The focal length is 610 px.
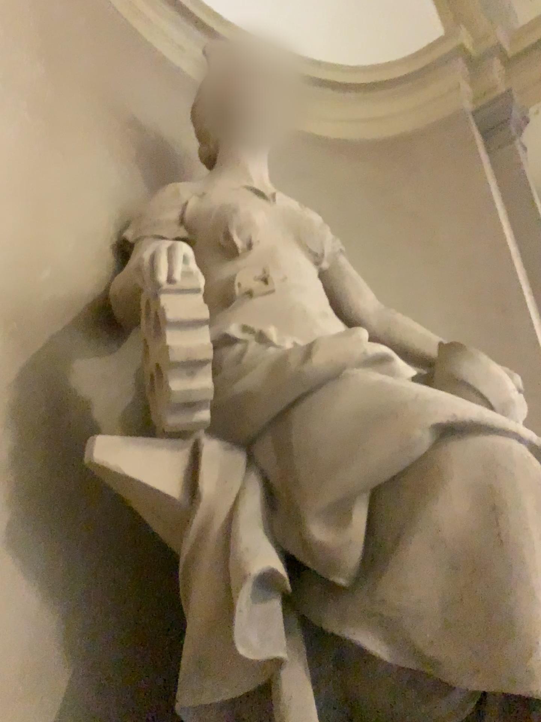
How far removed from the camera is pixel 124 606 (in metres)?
1.99

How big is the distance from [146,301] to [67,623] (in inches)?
37.8

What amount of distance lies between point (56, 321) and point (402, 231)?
7.98ft

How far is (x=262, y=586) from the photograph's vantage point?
142 centimetres

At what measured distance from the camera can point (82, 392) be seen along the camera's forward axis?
2.10m

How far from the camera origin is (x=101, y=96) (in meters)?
2.75

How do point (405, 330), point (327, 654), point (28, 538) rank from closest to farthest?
1. point (327, 654)
2. point (28, 538)
3. point (405, 330)

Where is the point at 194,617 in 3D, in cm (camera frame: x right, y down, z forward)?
(-19, 65, 153)

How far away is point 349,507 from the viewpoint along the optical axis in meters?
1.44

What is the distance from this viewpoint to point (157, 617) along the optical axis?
2.11 meters

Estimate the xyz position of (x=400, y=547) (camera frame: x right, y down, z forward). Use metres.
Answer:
(0.29, 0.43, 1.39)

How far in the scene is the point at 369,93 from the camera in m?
4.21

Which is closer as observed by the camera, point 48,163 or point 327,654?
point 327,654

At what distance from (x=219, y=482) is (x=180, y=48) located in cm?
288

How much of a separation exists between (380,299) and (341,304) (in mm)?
1083

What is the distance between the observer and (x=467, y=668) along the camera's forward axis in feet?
4.04

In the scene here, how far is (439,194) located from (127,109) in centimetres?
200

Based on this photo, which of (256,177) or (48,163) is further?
(256,177)

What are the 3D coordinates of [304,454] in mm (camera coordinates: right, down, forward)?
(86, 248, 1588)

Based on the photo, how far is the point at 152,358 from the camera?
5.74 feet

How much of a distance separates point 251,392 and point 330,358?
237 mm

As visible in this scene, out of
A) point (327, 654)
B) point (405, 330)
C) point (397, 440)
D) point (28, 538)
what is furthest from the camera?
point (405, 330)

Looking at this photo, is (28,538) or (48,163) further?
(48,163)
